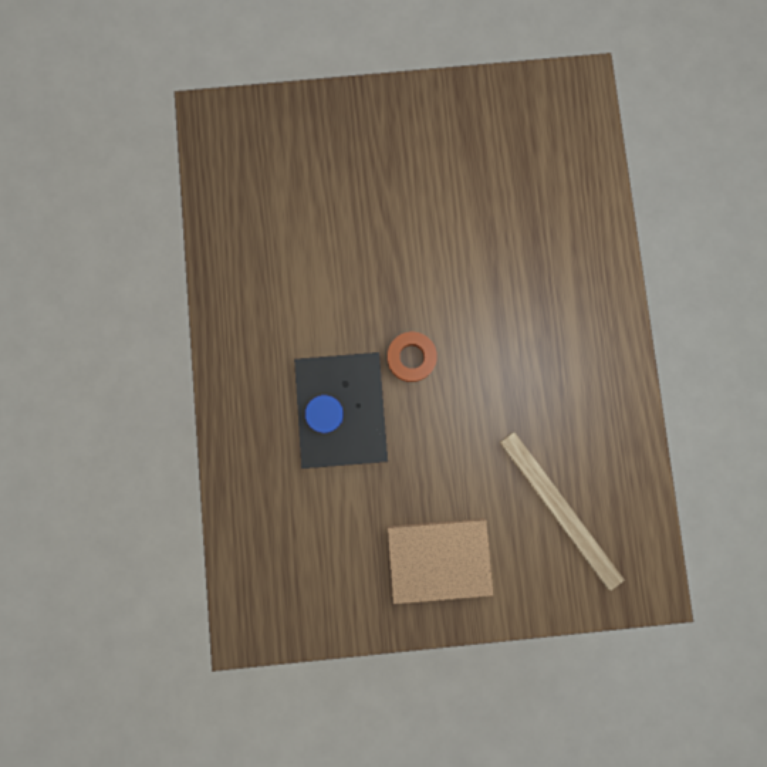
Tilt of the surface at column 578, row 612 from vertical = 90 deg
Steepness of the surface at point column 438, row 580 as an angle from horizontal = 0 deg
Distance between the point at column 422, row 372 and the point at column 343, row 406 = 10.8 cm
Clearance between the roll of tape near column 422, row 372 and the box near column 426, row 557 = 17.7 cm
